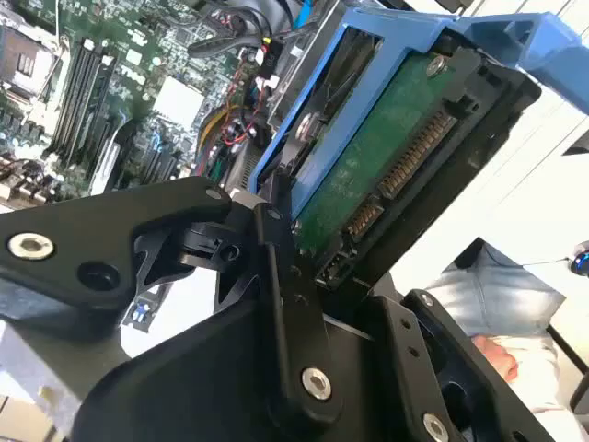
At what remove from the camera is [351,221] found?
0.11 meters

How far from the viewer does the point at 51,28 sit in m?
0.37

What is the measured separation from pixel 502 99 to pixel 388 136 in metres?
0.03

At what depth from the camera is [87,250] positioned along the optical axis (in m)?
0.07

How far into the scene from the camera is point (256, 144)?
40.3 centimetres

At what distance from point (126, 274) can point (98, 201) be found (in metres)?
0.02

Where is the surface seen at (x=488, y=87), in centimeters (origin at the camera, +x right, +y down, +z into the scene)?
(4.7, -3.1, 8.6)

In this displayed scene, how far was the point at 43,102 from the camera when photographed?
411mm

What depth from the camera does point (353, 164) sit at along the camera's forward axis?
0.400ft

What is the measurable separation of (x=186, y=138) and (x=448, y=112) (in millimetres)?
386

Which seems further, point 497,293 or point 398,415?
point 497,293

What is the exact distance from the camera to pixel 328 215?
124mm

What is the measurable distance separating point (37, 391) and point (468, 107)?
0.352ft

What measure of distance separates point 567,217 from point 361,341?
711 millimetres

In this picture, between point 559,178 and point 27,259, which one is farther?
point 559,178

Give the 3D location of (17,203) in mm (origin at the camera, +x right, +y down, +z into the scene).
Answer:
(-351, -20, 458)

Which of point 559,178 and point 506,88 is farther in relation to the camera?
point 559,178

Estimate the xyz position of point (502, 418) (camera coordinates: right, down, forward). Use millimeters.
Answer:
(48, 46, 82)

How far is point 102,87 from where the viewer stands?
1.293 feet

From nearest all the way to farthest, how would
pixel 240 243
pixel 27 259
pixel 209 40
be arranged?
pixel 27 259 → pixel 240 243 → pixel 209 40

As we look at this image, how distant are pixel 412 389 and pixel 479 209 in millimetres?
491

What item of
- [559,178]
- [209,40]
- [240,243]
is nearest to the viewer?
[240,243]

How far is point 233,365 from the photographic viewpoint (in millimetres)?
68
